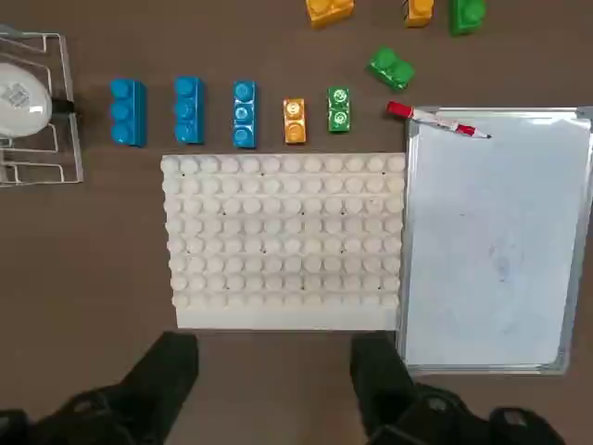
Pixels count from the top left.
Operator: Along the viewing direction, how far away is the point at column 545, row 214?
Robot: 56.0cm.
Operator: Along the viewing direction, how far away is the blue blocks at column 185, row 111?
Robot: 51.6cm.
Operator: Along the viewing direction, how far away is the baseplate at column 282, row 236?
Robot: 56.9cm.
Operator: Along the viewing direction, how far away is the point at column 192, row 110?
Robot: 52.4cm.
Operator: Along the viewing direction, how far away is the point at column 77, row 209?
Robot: 60.3cm.
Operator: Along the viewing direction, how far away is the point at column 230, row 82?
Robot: 55.9cm.
